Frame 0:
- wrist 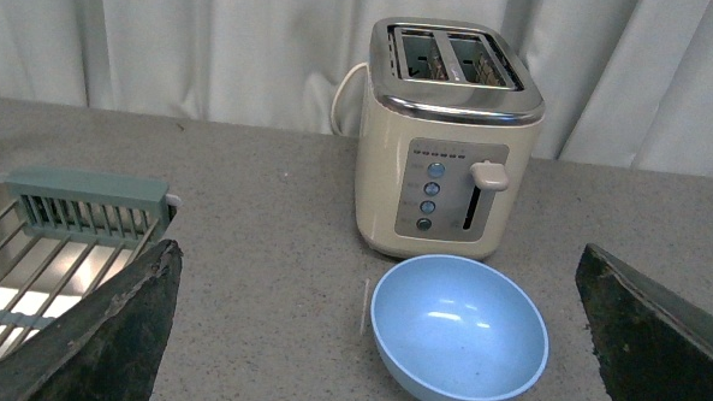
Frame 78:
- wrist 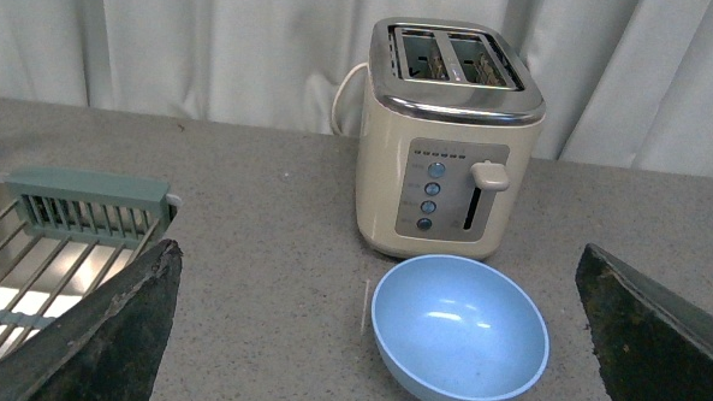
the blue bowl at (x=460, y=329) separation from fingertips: 35.7cm
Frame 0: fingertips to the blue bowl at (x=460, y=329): right: 10.4cm, down: 26.4cm, forward: 21.5cm
